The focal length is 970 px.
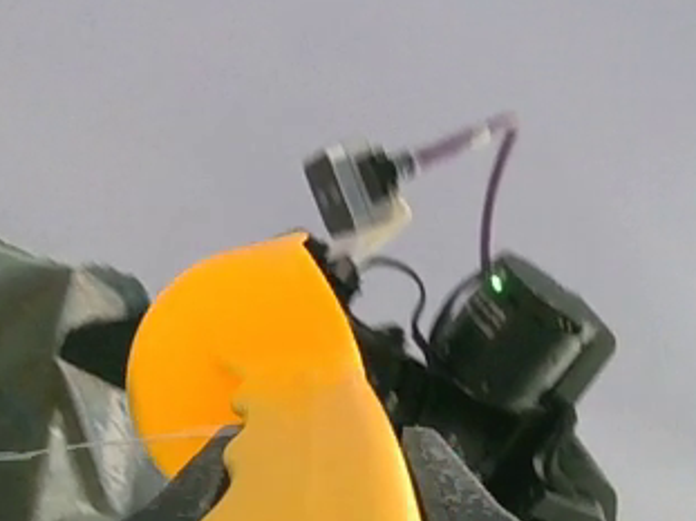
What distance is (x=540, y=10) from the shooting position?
89.0cm

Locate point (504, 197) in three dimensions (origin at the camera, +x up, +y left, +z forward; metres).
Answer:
(0.058, -0.147, 0.910)

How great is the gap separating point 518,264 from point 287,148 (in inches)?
18.43

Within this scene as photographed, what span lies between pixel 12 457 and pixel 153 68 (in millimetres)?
513

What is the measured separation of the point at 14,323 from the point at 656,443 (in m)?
0.745

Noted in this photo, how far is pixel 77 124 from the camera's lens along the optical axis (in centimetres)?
85.5

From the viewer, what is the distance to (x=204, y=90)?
86.6 cm

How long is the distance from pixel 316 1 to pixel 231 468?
79.3 cm

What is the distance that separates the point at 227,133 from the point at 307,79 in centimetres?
8.7

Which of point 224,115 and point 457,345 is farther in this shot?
point 224,115

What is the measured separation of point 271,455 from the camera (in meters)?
0.118

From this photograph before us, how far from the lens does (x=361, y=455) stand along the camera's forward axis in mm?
115

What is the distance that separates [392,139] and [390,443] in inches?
30.76

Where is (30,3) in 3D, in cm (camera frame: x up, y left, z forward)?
(22.0, 27.3, 83.5)

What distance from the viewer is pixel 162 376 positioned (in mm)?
178

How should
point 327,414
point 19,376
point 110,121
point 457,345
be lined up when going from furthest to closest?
point 110,121
point 457,345
point 19,376
point 327,414

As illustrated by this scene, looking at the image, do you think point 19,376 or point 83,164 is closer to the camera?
point 19,376

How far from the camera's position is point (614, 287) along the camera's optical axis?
3.065 ft

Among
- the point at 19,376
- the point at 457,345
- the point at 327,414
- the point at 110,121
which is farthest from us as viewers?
the point at 110,121

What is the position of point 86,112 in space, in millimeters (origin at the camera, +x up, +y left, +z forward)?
(129, 231, 855)

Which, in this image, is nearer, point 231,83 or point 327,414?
point 327,414

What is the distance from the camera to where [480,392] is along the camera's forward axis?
448mm

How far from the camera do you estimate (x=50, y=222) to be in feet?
2.829
